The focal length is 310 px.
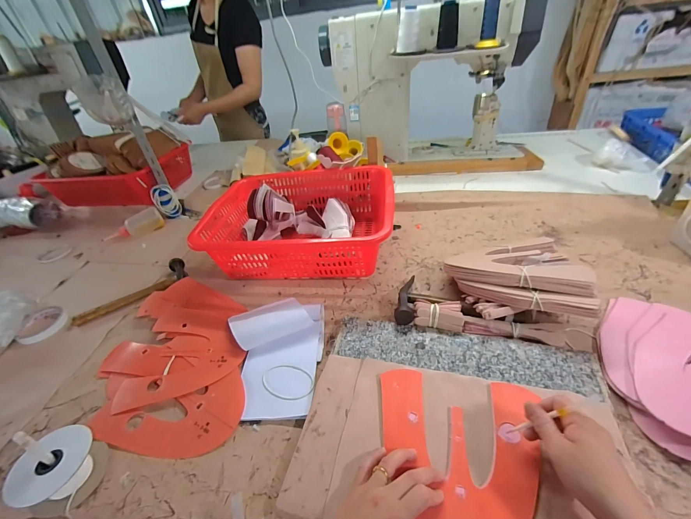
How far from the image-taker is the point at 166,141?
1003 mm

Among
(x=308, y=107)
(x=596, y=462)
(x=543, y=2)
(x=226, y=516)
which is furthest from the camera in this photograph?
(x=308, y=107)

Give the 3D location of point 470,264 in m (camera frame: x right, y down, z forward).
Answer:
(0.231, 0.010, 0.571)

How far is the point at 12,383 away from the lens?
53.0 centimetres

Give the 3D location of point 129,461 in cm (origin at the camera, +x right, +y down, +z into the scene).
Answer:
(-30.0, 28.0, 43.1)

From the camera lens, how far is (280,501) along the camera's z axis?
36.4 cm

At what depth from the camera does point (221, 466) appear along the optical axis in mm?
417

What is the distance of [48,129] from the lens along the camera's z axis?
44.10 inches

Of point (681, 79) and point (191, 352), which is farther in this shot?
point (681, 79)

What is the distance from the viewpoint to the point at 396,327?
547 millimetres

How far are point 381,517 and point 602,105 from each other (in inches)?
84.74

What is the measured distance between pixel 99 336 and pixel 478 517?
69.3cm

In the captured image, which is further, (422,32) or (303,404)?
(422,32)

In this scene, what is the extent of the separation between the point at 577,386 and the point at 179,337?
65.2cm

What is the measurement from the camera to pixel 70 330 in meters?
0.626

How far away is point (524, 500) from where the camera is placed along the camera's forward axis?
0.338m

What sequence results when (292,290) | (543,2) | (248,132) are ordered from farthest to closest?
(248,132) → (543,2) → (292,290)

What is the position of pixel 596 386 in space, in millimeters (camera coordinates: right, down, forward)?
(350, 177, 431)

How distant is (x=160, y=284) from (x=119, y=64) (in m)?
0.871

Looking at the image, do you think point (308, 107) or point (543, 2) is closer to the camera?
point (543, 2)

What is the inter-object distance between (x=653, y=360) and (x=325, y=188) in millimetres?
710

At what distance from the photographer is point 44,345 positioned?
1.944ft

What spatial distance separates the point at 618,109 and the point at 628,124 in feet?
2.666
